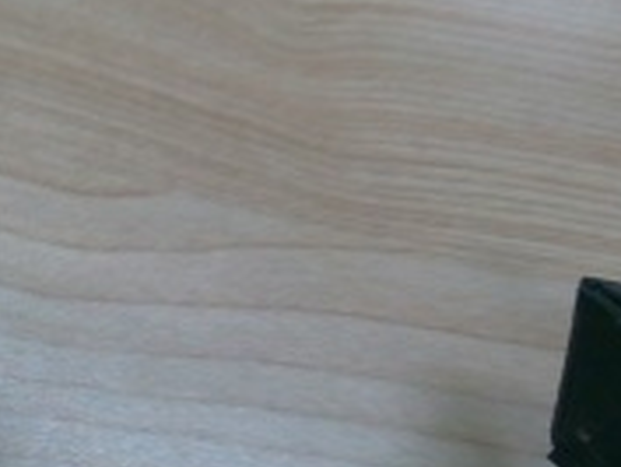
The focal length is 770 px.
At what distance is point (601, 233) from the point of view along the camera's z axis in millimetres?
137

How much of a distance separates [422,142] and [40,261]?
0.225 feet

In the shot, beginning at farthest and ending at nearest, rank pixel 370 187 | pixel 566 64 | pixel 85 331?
pixel 566 64
pixel 370 187
pixel 85 331

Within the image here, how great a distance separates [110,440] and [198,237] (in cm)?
3.5

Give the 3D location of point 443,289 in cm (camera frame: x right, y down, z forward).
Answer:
(2.0, 0.9, 12.6)

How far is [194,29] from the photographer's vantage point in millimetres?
142

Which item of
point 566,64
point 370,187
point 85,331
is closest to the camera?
point 85,331

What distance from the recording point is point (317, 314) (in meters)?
0.119

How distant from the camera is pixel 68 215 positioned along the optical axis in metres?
0.118

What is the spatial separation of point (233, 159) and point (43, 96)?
0.115 feet

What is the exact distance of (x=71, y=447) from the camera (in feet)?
0.333

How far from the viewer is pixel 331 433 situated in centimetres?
11.1

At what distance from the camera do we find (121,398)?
106 mm

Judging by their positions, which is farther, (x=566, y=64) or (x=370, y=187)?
(x=566, y=64)

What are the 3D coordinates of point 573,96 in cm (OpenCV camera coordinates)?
(4.7, -2.5, 15.1)

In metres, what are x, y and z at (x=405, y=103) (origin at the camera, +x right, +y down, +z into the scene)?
(0.016, -0.023, 0.142)

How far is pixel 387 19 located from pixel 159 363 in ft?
0.266

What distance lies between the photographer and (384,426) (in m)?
0.113

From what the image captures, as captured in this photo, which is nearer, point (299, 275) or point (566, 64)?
point (299, 275)

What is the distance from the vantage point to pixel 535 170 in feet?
0.461

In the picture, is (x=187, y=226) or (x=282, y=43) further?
(x=282, y=43)

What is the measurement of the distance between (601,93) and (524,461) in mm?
72

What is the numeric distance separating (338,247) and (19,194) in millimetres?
52
